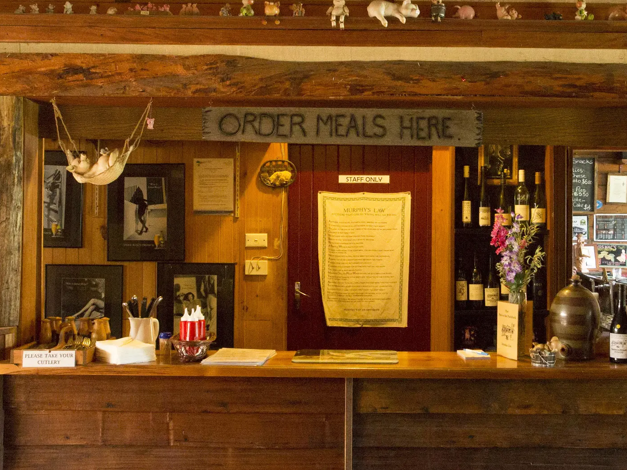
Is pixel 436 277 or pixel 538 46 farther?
pixel 436 277

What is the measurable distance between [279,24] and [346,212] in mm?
1981

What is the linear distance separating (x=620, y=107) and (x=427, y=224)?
189 cm

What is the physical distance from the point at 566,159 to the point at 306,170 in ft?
5.97

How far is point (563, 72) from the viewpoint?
11.1 feet

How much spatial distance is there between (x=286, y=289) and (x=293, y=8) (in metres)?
2.30

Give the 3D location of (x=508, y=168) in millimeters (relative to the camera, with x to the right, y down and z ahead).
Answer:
(1389, -474, 5092)

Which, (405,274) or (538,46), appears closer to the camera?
(538,46)

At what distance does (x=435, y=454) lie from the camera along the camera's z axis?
3.33 metres

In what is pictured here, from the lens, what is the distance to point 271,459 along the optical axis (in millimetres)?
3390

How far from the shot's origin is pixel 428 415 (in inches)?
131

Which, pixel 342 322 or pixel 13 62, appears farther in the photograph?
pixel 342 322

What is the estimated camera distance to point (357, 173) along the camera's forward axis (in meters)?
5.25

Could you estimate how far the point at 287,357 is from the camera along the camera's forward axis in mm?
3590

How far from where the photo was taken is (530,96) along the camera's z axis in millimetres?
3399

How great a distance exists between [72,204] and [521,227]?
3.21 m

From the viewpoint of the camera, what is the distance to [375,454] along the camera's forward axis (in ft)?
11.0

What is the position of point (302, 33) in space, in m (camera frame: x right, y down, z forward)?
(-0.05, -0.97, 3.51)

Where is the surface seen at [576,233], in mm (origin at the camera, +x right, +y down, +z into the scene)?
(2218, -8, 5996)

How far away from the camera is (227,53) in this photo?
3545mm

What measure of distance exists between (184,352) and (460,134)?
1654 millimetres
